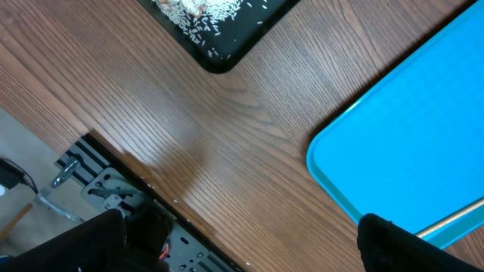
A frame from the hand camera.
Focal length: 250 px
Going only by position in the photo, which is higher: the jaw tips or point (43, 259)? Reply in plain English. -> In the photo, the jaw tips appear higher than point (43, 259).
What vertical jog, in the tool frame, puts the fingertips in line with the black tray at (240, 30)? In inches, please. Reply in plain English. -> It's 2.3 inches up.
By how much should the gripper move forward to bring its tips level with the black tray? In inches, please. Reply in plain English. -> 9.9 inches ahead.
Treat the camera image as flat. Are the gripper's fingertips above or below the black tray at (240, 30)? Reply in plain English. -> In the camera image, the gripper's fingertips are below the black tray at (240, 30).
